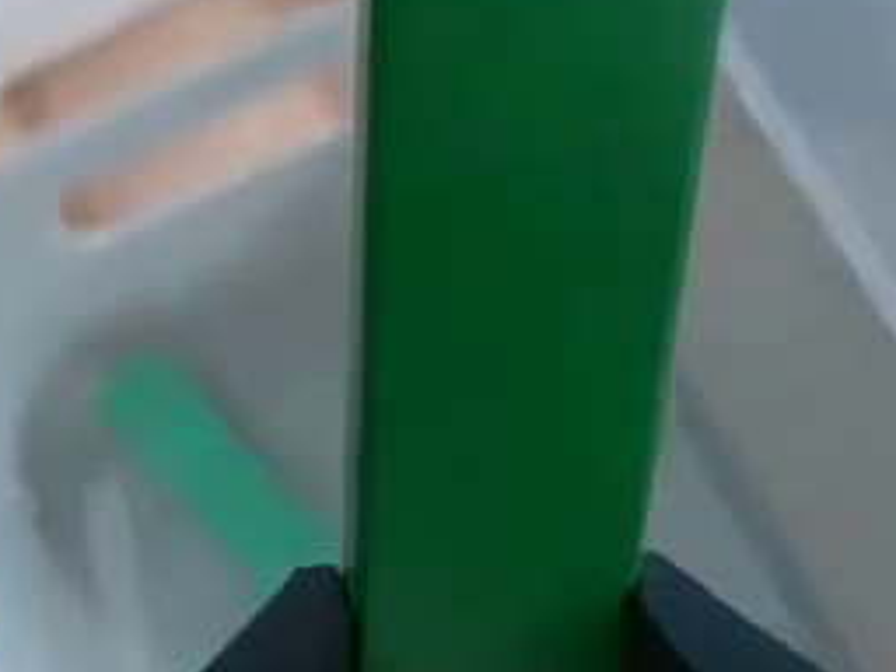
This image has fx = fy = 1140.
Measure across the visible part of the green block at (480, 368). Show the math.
Physical size ≈ 2.4 cm
Edge pixels: (357, 360), (665, 381)
Size in the image = √((665 - 357)² + (381 - 360)²) = 309 px
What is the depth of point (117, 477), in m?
0.229
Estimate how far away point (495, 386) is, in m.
0.087
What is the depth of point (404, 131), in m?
0.082
